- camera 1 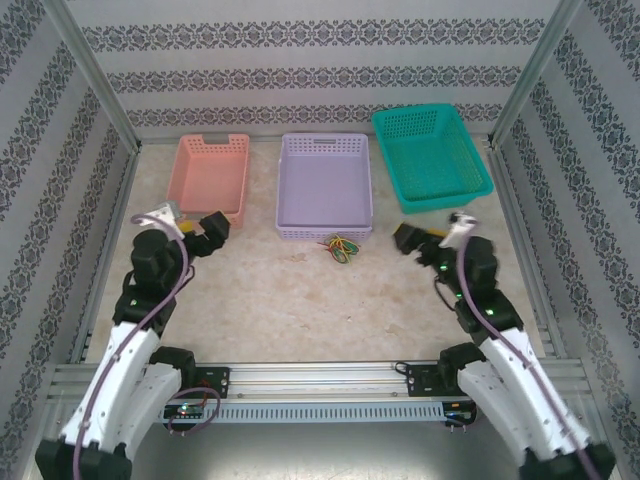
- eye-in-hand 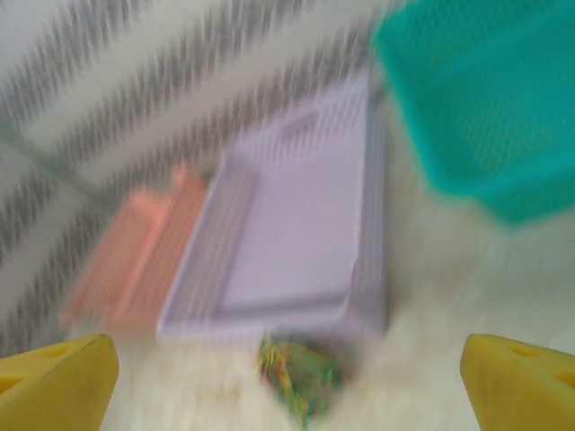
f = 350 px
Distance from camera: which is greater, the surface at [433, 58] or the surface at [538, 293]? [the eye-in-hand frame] Farther: the surface at [433, 58]
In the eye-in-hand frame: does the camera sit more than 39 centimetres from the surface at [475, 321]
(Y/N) N.
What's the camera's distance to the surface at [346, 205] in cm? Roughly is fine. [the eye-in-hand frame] Somewhere near 45 centimetres.
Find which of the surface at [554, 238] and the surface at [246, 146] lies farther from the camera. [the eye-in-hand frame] The surface at [246, 146] is more distant.
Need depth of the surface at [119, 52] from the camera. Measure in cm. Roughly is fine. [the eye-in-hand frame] Approximately 60 centimetres.
